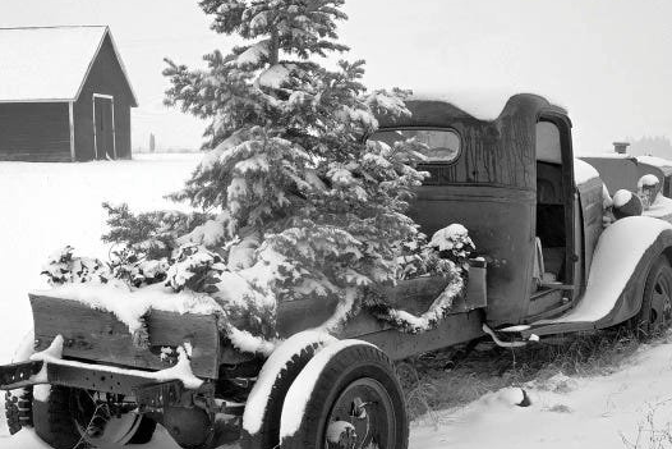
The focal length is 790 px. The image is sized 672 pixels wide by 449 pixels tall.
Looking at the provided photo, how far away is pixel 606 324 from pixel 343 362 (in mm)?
2836

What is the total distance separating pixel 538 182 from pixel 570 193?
0.74 m

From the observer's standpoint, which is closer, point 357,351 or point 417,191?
point 357,351

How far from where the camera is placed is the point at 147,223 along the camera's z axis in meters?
4.16

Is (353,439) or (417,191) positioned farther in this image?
(417,191)

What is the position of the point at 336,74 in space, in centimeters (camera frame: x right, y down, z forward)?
(0, -75, 397)

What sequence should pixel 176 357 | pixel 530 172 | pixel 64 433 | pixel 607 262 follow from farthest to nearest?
pixel 607 262 > pixel 530 172 > pixel 64 433 > pixel 176 357

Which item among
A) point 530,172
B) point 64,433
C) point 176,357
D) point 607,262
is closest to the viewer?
point 176,357

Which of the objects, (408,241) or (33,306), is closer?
(33,306)

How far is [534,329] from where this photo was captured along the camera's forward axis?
5.02 m

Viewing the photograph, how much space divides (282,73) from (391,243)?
1027 millimetres

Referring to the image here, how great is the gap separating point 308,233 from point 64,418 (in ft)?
5.17

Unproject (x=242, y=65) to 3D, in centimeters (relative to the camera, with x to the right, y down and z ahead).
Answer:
(-48, -80, 400)

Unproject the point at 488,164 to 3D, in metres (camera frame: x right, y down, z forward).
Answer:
(0.97, -0.38, 5.11)

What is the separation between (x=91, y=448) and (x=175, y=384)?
123cm

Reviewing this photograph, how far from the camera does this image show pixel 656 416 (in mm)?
4353

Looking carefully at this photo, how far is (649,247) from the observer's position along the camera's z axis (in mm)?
6025

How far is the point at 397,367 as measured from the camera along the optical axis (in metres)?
5.61

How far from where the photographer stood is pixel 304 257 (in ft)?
12.2

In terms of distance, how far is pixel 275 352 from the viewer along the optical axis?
341cm

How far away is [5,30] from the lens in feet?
88.1

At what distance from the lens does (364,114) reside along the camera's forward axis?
3.94 metres

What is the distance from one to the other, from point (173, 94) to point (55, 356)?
54.3 inches
